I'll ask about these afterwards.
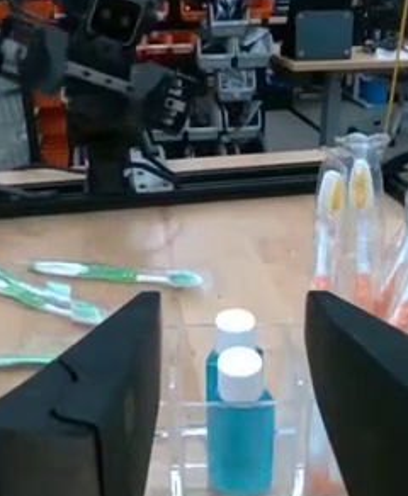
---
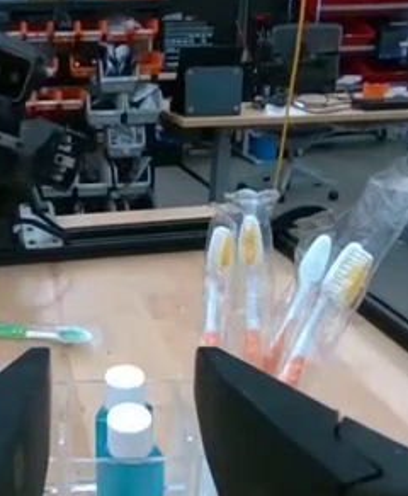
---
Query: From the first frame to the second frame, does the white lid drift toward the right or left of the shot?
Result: left
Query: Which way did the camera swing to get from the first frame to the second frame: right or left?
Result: right
